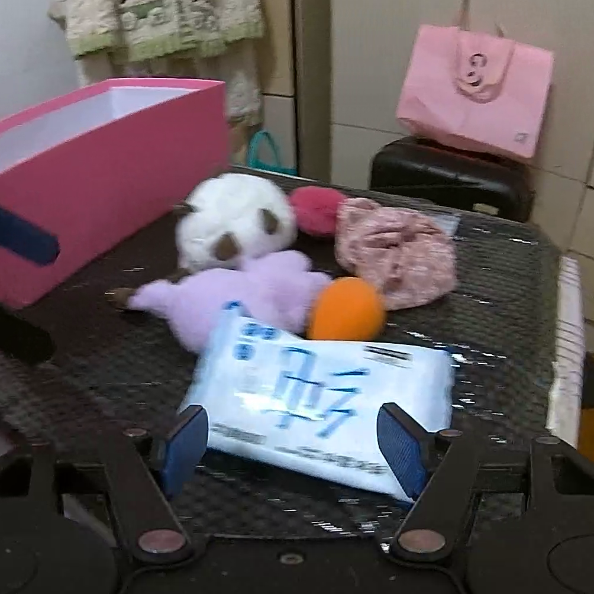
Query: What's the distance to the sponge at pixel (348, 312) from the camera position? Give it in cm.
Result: 24.0 centimeters
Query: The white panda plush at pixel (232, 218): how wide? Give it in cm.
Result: 8.0 centimeters
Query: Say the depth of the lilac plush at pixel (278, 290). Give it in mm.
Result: 265 millimeters
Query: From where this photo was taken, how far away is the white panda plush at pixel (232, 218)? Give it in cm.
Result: 28.1 centimeters
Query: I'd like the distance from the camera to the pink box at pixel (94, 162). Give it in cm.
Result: 31.4 centimeters
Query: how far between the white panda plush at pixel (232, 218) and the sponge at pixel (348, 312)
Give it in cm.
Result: 10.1 centimeters
